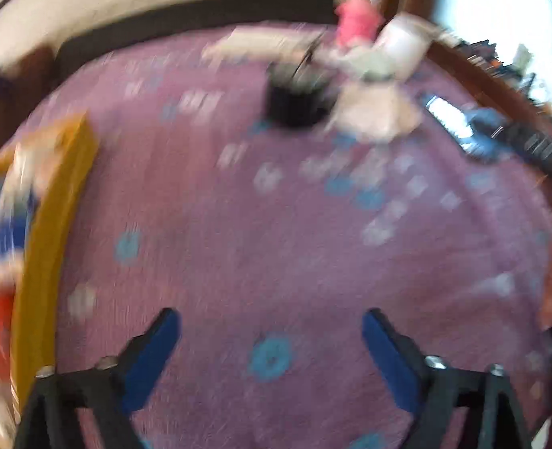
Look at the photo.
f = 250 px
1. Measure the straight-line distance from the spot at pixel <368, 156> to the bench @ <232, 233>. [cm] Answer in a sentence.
distance from the spot at pixel <368, 156> to the bench @ <232, 233> is roughly 14.6 centimetres
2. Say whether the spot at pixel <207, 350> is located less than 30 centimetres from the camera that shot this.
yep
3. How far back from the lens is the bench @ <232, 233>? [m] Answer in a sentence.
The bench @ <232, 233> appears at a camera distance of 0.158 metres.
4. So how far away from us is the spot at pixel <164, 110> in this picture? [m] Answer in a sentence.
The camera sees the spot at pixel <164, 110> at a depth of 0.242 metres.
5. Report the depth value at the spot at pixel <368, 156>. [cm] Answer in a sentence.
The spot at pixel <368, 156> has a depth from the camera of 21.5 centimetres.
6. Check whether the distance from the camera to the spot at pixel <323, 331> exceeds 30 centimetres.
nope
